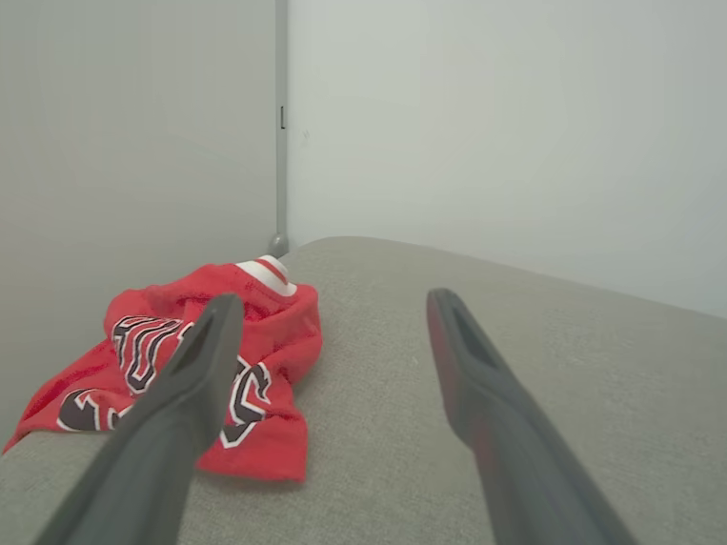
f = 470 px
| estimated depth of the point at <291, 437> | 26 centimetres |
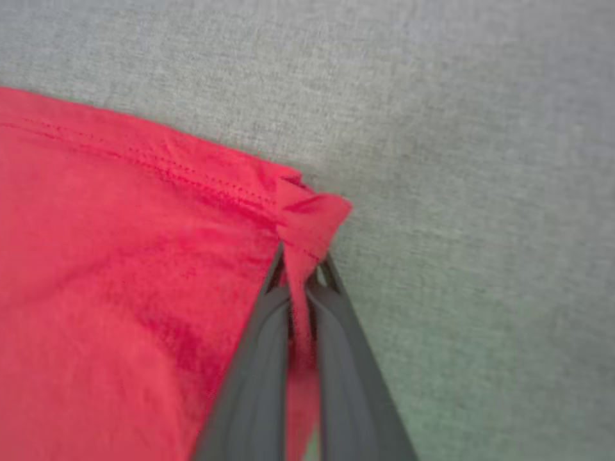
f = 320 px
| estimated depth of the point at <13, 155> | 13 centimetres |
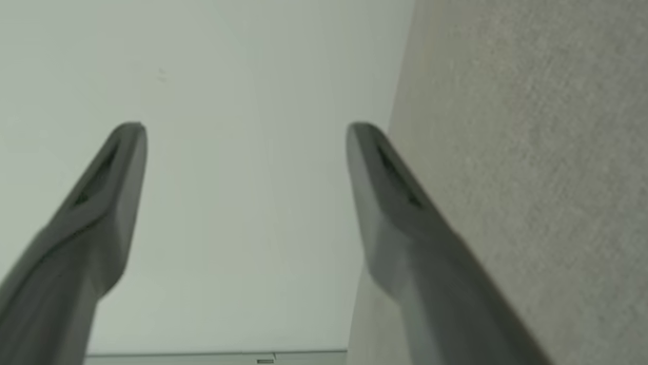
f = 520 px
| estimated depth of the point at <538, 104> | 23 centimetres |
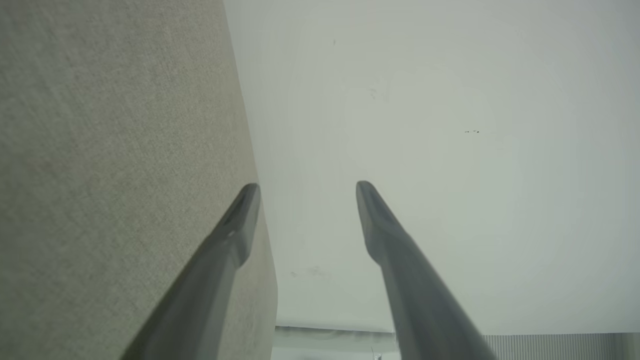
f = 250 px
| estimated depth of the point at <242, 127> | 36 centimetres |
